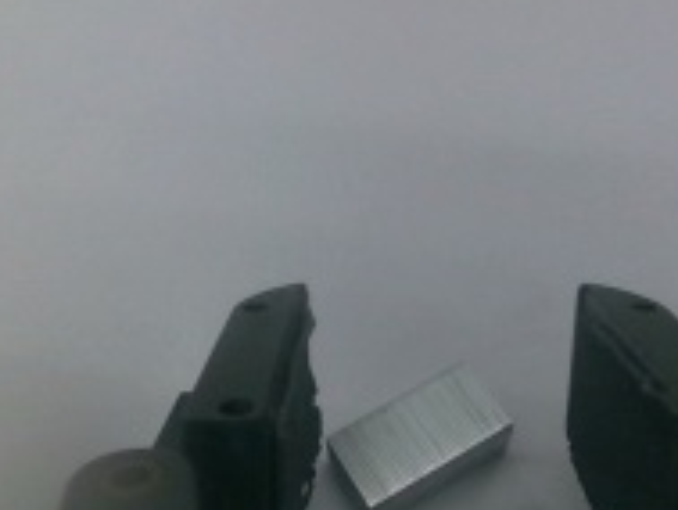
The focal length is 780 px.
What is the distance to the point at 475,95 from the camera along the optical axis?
6.32 inches

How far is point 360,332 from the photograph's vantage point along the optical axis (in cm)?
12.7

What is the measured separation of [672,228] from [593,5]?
6.5cm

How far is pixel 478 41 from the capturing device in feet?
0.562

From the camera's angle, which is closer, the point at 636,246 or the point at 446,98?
the point at 636,246

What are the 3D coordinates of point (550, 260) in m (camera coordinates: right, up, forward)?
(0.037, -0.001, 0.134)

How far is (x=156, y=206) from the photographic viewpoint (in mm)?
147

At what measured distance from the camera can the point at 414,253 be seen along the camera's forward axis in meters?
0.137

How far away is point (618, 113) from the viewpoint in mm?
156

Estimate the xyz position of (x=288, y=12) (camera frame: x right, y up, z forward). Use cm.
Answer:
(-1.1, 5.5, 18.0)

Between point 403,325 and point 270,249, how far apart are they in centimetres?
2.8

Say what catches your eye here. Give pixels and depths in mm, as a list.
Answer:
- staple block (421, 439): 108 mm

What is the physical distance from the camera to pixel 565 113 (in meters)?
0.156

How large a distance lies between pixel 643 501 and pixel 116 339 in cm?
8.7

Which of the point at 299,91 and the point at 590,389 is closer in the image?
the point at 590,389

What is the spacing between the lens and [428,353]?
124 mm

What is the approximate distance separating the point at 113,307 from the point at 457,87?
8.2 centimetres

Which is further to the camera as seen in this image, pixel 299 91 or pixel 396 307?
pixel 299 91
